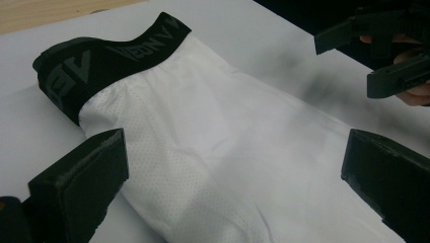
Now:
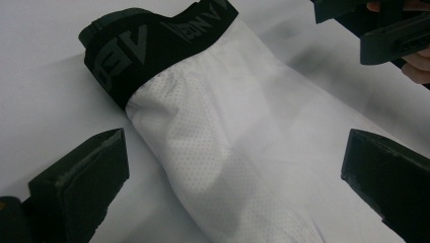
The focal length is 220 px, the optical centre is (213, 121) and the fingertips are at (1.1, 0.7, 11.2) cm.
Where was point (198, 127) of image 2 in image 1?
[139, 132]
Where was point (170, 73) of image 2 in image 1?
[113, 88]
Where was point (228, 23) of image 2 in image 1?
[180, 40]
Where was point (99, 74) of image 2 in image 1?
[52, 96]
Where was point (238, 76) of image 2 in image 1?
[191, 86]
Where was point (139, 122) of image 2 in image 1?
[90, 134]
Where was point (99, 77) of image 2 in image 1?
[53, 99]
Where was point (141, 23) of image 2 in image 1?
[85, 49]
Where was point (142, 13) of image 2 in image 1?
[87, 41]
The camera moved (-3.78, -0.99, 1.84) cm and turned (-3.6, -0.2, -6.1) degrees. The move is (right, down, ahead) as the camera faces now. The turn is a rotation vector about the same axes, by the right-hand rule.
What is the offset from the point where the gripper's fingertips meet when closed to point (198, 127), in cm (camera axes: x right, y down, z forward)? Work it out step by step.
In image 1: (139, 132)
Lens distortion: small
With the camera's turn undone = (139, 132) rotated by (3.6, 0.2, 6.1) degrees = (140, 110)
Parallax in x = 140 - 198 = -58 px
Pixels from centre = 140 - 213 = -73 px
Depth = (focal length * move right - pixels from centre * move ahead) / parallax = (220 * (-3.78) - (-73) * 1.84) / (-58) = (-831.6 - (-134.32)) / (-58) = -697.28 / (-58) = 12.0 cm
Right of the camera = (x - centre x) * depth / focal length = (198 - 213) * 12.0 / 220 = -0.8 cm
Down from the camera = (y - centre y) * depth / focal length = (127 - 121) * 12.0 / 220 = 0.3 cm
From the fingertips = (right, down, depth) - fingertips = (-0.8, 0.3, 12.0) - (1.1, 0.7, 11.2) = (-1.9, -0.4, 0.8) cm
Is that point where the fingertips would close? maybe
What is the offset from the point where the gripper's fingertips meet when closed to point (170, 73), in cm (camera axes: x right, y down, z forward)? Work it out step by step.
In image 1: (113, 88)
Lens distortion: small
With the camera's turn undone = (113, 88) rotated by (3.6, 0.2, 6.1) degrees = (117, 63)
Parallax in x = 117 - 170 = -53 px
Pixels from centre = 117 - 213 = -96 px
Depth = (focal length * move right - pixels from centre * move ahead) / parallax = (220 * (-3.78) - (-96) * 1.84) / (-53) = (-831.6 - (-176.64)) / (-53) = -654.96 / (-53) = 12.4 cm
Right of the camera = (x - centre x) * depth / focal length = (170 - 213) * 12.4 / 220 = -2.4 cm
Down from the camera = (y - centre y) * depth / focal length = (73 - 121) * 12.4 / 220 = -2.7 cm
From the fingertips = (right, down, depth) - fingertips = (-2.4, -2.7, 12.4) - (1.1, 0.7, 11.2) = (-3.5, -3.4, 1.2) cm
Is that point where the fingertips would close? no
